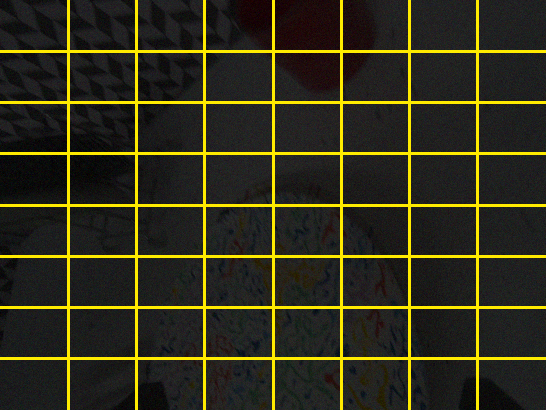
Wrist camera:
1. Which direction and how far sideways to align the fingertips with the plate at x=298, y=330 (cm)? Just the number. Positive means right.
0.8
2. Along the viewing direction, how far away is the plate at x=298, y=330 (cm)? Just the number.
21.2
